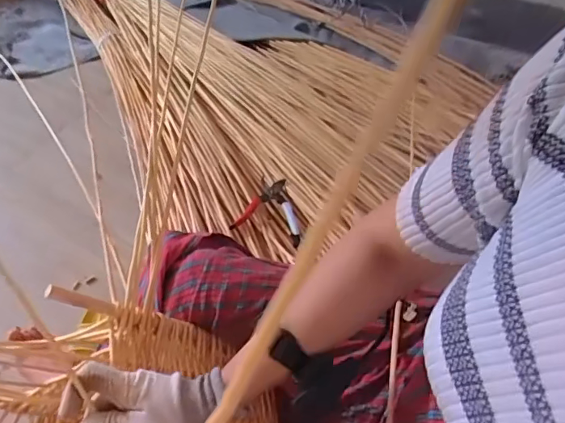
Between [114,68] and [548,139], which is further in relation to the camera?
[114,68]

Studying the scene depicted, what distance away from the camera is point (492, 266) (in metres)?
0.29

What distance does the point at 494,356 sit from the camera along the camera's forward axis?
0.891 ft

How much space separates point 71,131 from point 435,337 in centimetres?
151.8

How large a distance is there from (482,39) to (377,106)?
2.370ft

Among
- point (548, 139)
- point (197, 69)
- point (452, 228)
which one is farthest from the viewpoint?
point (197, 69)

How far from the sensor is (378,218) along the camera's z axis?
0.47 m

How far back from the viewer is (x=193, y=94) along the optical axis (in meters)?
1.49

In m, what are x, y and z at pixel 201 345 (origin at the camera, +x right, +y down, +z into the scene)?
(-0.106, 0.175, 0.633)

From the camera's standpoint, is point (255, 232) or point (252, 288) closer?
point (252, 288)

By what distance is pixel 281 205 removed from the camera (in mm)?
1132

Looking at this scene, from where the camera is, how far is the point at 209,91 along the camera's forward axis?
146.7 cm

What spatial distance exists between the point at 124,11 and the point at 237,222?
1.20 meters

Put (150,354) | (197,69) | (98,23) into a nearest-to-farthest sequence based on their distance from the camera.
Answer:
(150,354), (197,69), (98,23)

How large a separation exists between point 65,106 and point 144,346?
4.272ft

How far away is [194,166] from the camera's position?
50.63 inches

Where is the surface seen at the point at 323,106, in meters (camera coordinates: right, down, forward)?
(0.119, -0.304, 1.413)

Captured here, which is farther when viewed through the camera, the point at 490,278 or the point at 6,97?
the point at 6,97

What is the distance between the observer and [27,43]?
6.267ft

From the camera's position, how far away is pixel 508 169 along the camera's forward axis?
0.30 metres

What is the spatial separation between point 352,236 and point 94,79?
151.2 cm

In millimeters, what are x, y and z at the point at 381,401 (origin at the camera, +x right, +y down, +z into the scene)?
(115, 220, 565)

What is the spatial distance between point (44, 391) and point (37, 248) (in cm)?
56.2
